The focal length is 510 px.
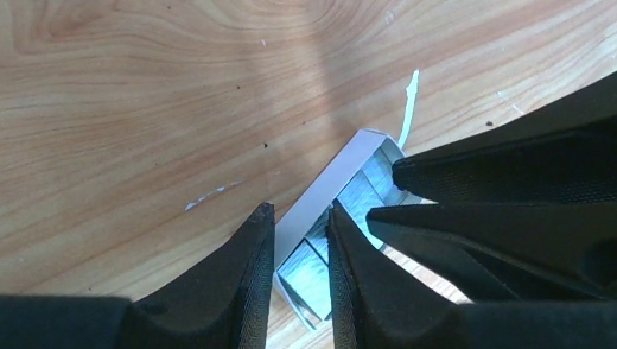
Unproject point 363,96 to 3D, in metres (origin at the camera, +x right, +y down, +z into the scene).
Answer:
(0.018, -0.026, 0.168)

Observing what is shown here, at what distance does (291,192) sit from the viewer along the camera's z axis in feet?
0.520

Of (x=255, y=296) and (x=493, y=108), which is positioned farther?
(x=493, y=108)

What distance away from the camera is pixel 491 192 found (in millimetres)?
134

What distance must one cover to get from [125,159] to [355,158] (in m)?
0.068

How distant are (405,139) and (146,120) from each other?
3.64 inches

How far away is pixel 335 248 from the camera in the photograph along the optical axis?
0.114 m

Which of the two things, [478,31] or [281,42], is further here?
[478,31]

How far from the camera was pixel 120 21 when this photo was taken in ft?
0.396

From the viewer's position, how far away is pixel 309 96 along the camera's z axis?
0.511 feet

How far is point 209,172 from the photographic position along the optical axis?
0.142 m

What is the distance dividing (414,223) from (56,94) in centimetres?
9.1

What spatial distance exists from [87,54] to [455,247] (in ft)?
0.321

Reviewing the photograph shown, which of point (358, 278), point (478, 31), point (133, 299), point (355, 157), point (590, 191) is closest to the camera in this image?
point (358, 278)

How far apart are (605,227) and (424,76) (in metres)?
0.108

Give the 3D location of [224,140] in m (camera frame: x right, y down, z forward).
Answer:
(-0.023, -0.009, 0.142)

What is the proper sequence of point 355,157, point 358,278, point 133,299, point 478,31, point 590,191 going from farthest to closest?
point 478,31 > point 355,157 > point 133,299 > point 590,191 > point 358,278

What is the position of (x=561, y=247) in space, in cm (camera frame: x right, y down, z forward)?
(4.4, 1.3, 9.0)

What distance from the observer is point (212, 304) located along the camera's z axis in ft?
0.259

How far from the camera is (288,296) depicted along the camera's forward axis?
0.157 metres

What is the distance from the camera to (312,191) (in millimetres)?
159

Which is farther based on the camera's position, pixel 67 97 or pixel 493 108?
pixel 493 108

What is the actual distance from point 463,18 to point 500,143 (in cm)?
8.5
